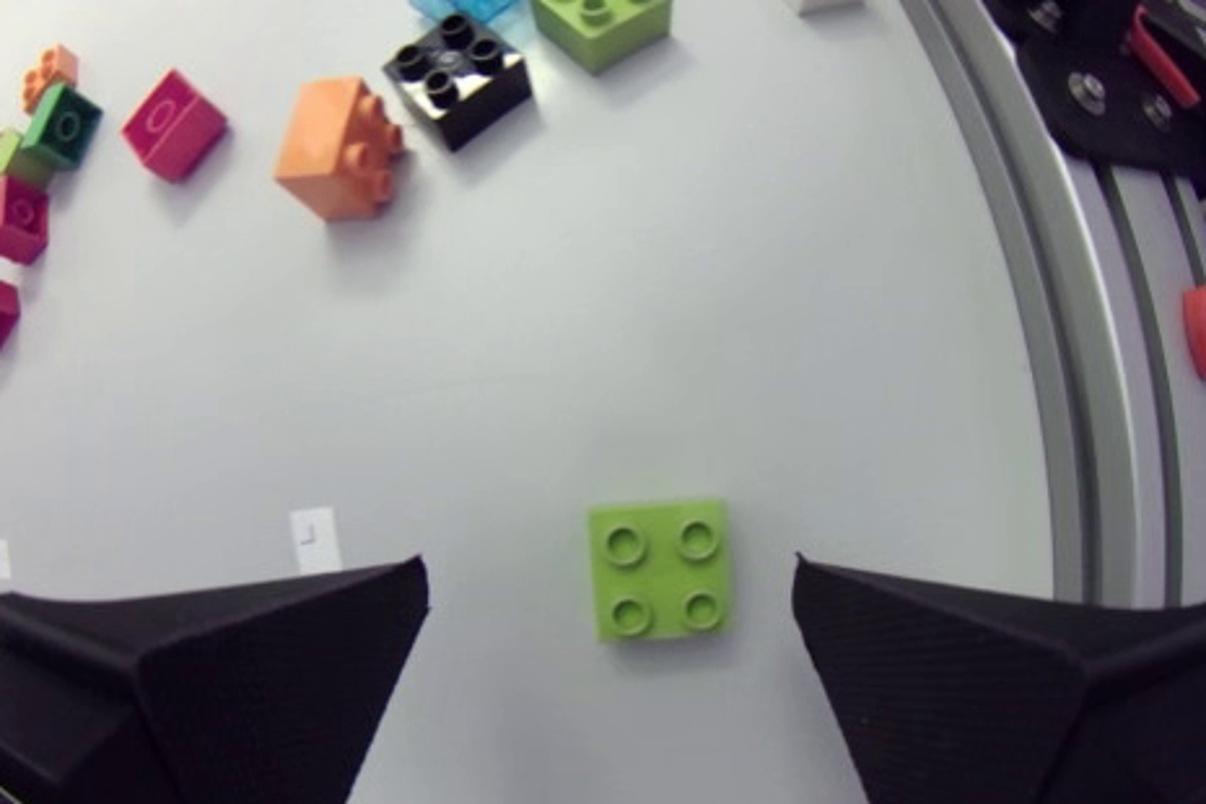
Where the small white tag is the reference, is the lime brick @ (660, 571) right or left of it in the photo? right
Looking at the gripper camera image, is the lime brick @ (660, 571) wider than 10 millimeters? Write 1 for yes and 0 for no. 1
